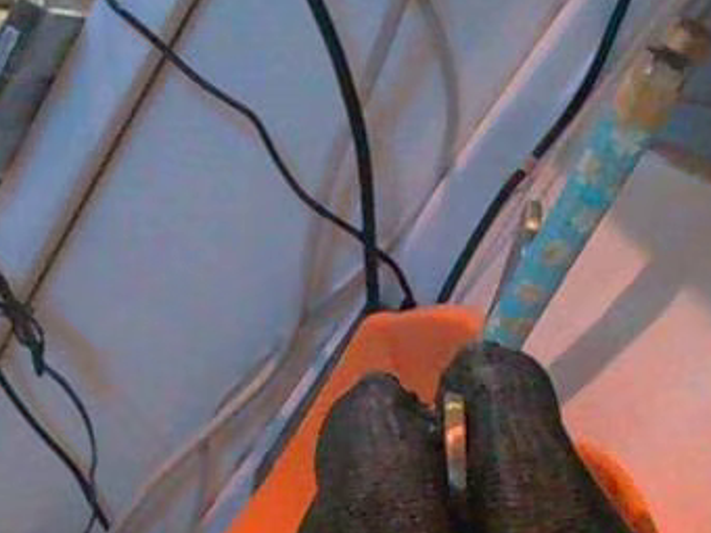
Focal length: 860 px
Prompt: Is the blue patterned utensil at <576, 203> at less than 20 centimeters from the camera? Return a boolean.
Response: True

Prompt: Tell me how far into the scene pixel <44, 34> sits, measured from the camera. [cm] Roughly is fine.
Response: That's 41 centimeters.

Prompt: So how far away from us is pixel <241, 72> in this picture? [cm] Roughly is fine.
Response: I'd say 44 centimeters.

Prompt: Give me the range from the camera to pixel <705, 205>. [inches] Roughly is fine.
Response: That's 10 inches.

